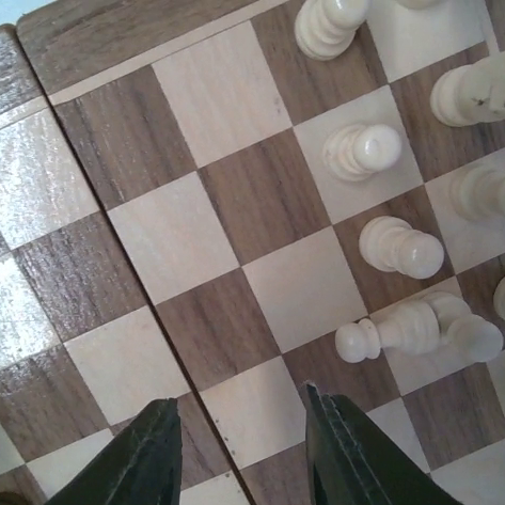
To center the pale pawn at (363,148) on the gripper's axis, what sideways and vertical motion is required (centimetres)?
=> Shift 2.5 centimetres right and 4.9 centimetres up.
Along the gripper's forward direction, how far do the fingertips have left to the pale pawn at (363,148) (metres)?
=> 0.036 metres from the fingertips.
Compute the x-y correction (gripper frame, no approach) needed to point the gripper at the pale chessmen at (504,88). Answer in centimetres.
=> Shift 5.5 centimetres right and 6.3 centimetres up.
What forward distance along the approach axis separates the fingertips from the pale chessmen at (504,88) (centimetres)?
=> 3.9 centimetres or so.
